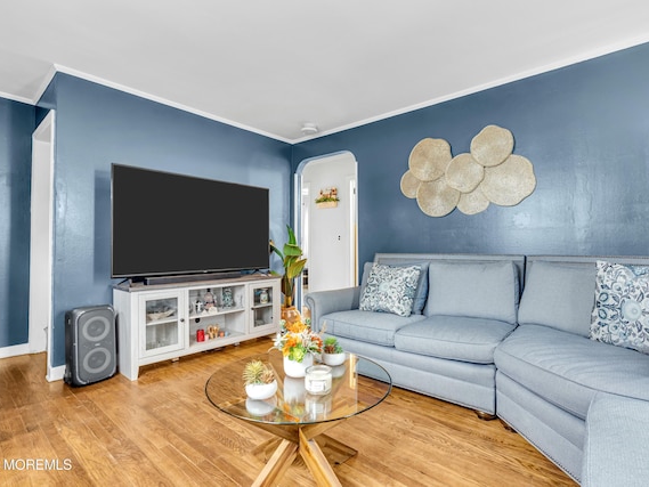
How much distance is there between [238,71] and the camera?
9.58ft

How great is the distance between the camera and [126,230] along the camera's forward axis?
2984 mm

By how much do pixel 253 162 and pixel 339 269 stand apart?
7.10ft

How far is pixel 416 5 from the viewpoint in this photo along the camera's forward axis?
2120mm

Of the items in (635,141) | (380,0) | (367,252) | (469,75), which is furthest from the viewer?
(367,252)

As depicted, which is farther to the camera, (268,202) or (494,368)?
(268,202)

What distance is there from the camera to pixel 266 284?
395 centimetres

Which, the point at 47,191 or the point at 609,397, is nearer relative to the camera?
the point at 609,397

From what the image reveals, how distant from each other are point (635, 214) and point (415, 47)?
6.24 feet

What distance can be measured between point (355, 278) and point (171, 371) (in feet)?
9.43

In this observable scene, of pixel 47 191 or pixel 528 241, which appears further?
pixel 47 191

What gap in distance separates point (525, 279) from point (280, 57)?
8.17 ft

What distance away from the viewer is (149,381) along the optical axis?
2.82 metres

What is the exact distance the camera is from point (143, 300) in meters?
2.92

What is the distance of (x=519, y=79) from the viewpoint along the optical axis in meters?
2.99

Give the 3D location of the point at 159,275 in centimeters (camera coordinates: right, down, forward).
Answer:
(-146, 28, 319)

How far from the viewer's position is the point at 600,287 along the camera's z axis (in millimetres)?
2094

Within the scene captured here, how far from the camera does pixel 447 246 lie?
3396 mm

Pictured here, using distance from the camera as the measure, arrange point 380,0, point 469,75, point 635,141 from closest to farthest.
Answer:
1. point 380,0
2. point 635,141
3. point 469,75

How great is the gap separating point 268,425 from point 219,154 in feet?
10.6

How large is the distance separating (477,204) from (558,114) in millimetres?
890

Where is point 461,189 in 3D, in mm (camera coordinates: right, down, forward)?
(1238, -485, 3280)

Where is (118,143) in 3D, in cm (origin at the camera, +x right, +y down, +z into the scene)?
(-183, -89, 319)
